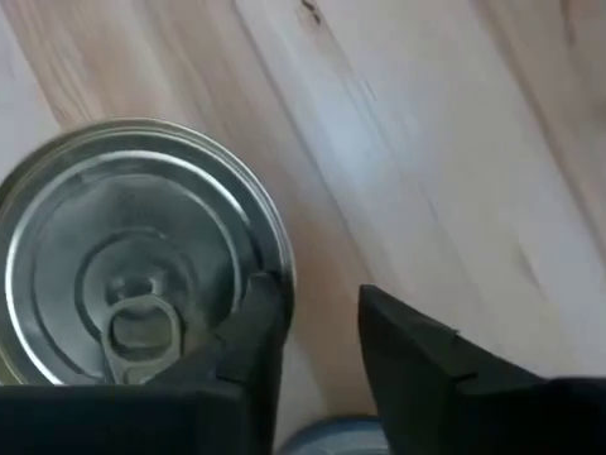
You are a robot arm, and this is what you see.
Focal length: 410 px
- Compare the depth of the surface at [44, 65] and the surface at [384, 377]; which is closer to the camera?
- the surface at [384, 377]
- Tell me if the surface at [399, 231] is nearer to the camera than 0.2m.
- yes
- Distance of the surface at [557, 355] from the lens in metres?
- roughly 0.145m
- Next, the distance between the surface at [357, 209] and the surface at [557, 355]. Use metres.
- roughly 0.086m
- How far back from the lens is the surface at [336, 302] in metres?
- roughly 0.143m
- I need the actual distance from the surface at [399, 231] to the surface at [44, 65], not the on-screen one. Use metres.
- roughly 0.138m
